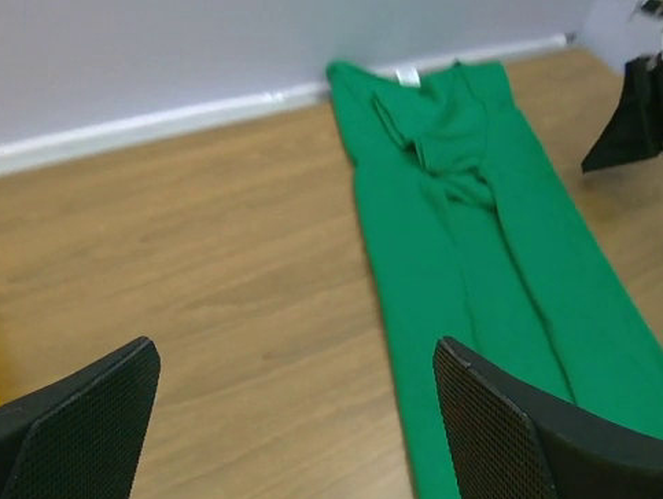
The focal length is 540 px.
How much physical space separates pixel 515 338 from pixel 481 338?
33 millimetres

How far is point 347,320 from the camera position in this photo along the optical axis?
48.3 cm

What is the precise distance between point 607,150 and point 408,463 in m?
0.40

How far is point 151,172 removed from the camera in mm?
574

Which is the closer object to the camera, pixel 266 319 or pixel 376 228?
pixel 266 319

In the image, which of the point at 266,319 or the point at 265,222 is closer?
the point at 266,319

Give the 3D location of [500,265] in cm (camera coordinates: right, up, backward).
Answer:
(17.0, -1.7, -54.5)

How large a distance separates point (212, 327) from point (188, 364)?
1.57 inches

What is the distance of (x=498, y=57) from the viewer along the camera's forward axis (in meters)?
0.84

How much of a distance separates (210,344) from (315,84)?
41.8 cm

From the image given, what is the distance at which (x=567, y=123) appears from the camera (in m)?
0.74

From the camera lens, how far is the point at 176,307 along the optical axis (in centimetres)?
46.8

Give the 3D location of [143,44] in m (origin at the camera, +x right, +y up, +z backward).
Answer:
(-0.202, 0.219, -0.582)

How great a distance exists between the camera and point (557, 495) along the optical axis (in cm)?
7.5

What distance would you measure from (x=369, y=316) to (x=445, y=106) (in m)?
0.35

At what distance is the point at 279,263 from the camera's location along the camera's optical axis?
0.52 metres

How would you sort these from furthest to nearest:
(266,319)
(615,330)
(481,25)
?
(481,25), (615,330), (266,319)

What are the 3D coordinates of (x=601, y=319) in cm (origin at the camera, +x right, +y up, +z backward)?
(26.0, -6.8, -51.7)

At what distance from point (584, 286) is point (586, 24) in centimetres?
58.6

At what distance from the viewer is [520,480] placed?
8.8cm

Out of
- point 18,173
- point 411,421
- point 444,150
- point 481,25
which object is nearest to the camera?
point 411,421

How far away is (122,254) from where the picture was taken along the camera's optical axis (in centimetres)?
49.8
